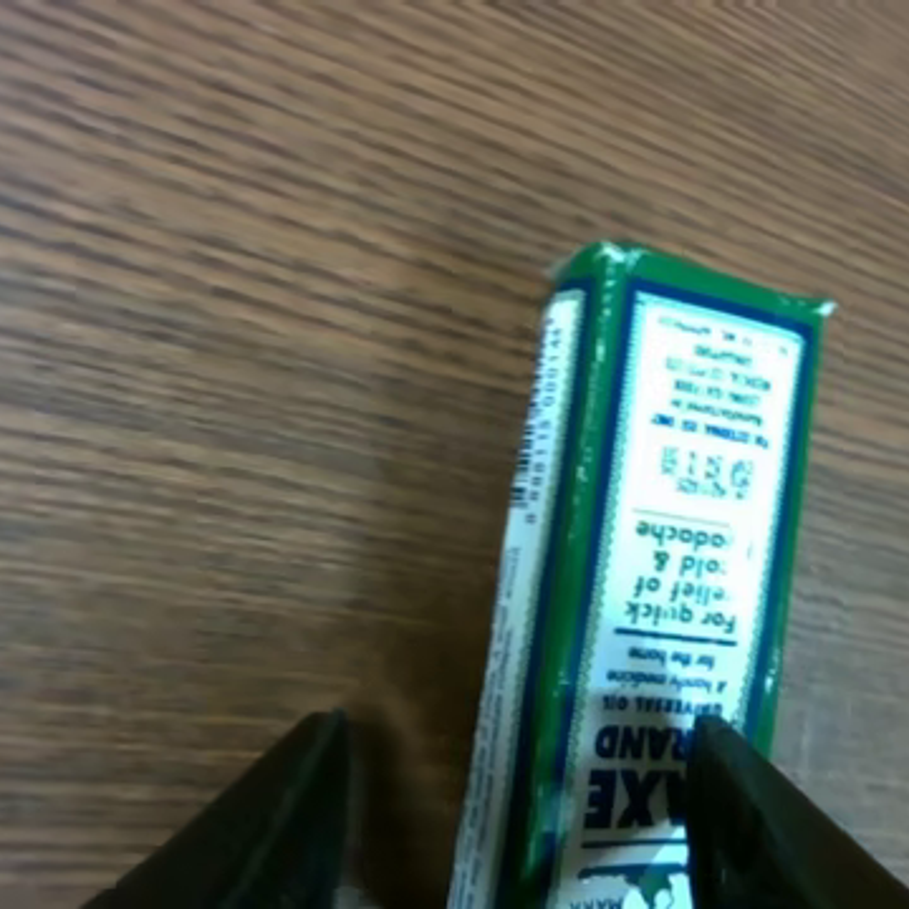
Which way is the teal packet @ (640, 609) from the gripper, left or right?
Right.
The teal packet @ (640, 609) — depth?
About 8.9 centimetres.
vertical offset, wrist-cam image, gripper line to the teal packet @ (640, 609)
Up by 1.9 centimetres.
